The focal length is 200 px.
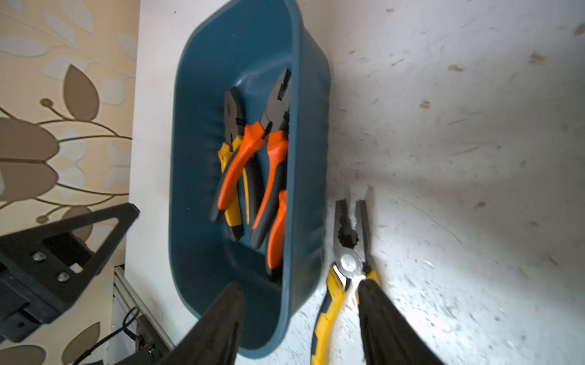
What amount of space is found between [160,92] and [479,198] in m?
0.494

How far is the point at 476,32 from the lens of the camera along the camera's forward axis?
0.405ft

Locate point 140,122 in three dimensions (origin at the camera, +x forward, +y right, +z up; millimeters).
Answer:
(465, -354, 121)

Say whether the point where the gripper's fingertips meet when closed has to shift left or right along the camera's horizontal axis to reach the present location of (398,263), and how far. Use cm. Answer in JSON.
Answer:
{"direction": "right", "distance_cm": 7.2}

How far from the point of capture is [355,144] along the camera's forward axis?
164mm

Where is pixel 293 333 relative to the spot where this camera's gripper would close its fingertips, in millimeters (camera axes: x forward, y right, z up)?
(101, -3, -88)

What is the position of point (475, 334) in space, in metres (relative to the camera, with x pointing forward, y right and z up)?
(0.121, 0.106, -0.086)

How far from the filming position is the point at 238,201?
241 mm

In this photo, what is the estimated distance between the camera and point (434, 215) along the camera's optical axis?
0.438 ft

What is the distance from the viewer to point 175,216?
22.4 cm

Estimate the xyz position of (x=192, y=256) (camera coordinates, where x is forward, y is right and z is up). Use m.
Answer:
(0.232, -0.118, -0.082)

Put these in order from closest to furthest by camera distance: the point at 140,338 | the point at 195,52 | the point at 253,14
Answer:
the point at 253,14 < the point at 195,52 < the point at 140,338

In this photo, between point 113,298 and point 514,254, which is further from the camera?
point 113,298

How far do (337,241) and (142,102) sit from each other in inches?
20.85

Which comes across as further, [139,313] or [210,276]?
[139,313]

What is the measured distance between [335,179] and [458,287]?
0.338 ft

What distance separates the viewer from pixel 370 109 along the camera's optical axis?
158 mm

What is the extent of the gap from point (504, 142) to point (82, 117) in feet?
2.393

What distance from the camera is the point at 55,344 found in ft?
1.641

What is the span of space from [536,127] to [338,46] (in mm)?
138

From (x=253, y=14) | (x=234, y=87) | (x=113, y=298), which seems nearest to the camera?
(x=253, y=14)

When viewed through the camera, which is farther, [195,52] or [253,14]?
[195,52]

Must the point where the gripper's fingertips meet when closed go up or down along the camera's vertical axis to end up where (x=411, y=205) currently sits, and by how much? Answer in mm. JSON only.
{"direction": "up", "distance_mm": 33}

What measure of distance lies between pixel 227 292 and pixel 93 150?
636mm

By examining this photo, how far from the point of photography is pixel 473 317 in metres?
0.122

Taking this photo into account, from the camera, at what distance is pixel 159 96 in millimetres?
401

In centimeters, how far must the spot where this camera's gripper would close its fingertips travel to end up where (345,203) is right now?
8.4
